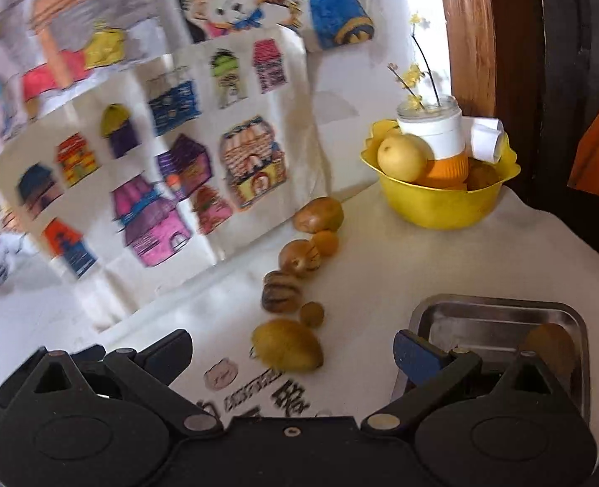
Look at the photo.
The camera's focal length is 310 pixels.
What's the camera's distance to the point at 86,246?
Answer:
Depth: 29.2 cm.
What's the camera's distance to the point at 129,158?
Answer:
Depth: 27.5 cm.
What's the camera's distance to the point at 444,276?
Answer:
Depth: 34.1 cm.
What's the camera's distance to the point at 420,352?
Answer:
Depth: 9.9 cm.
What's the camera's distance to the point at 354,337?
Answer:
Depth: 31.6 cm.
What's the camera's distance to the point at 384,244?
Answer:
Depth: 39.8 cm.
